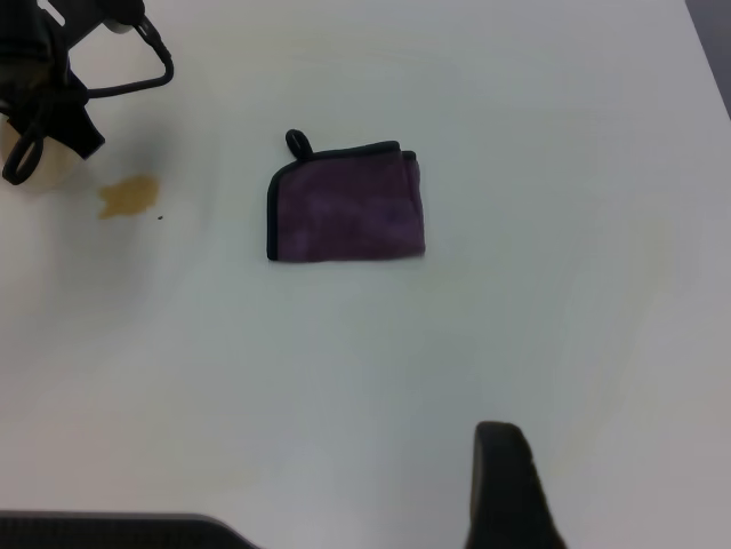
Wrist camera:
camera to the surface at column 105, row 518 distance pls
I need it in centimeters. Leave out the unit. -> 45.1
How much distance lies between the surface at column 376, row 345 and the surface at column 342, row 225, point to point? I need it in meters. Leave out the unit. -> 0.108
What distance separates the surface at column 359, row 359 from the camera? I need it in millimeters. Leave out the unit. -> 512
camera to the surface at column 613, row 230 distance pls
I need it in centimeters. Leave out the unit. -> 57.5
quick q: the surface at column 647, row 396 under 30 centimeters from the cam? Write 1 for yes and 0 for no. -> 0
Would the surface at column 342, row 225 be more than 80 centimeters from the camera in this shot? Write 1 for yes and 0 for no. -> 0
